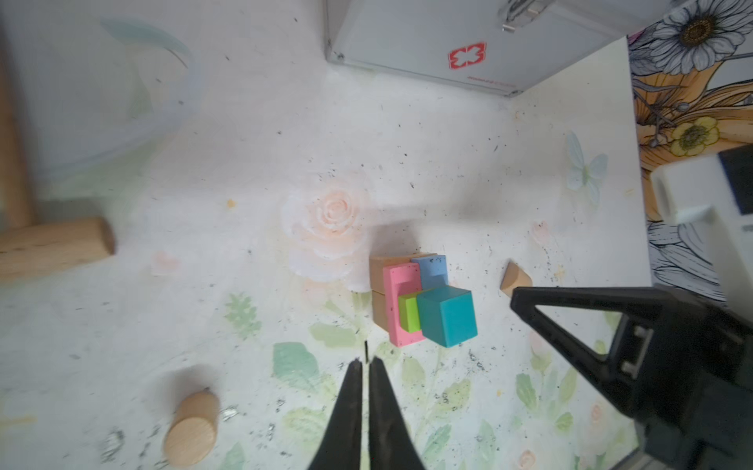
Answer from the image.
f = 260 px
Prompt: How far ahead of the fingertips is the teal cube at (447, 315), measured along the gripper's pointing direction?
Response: About 74 millimetres, forward only.

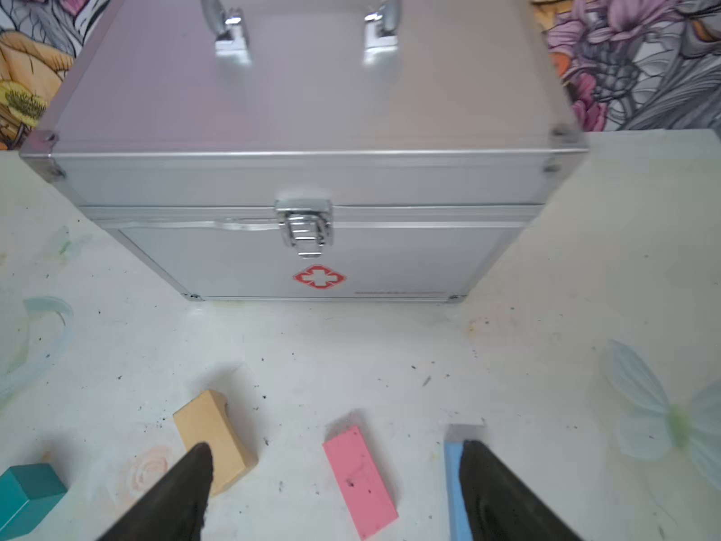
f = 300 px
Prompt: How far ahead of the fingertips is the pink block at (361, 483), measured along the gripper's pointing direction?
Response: About 68 millimetres, forward only.

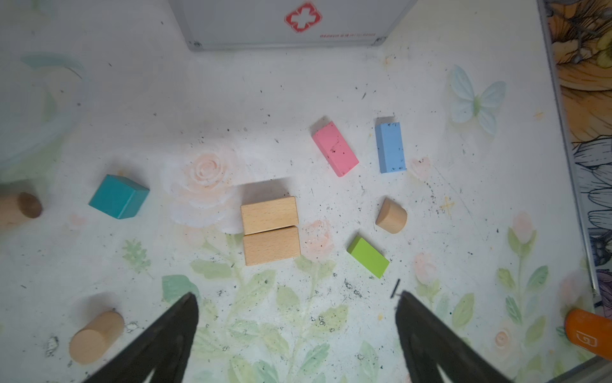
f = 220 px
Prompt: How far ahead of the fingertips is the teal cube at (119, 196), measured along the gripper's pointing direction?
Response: About 117 millimetres, forward only.

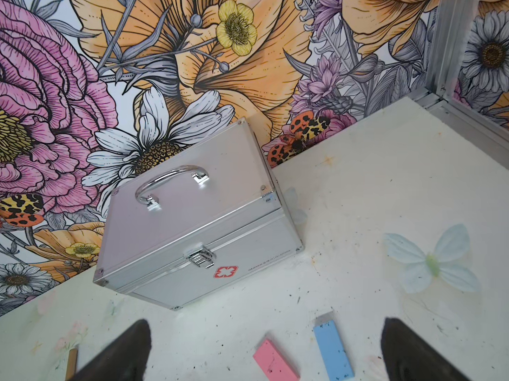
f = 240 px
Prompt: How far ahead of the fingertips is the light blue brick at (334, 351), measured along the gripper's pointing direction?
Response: About 119 millimetres, forward only.

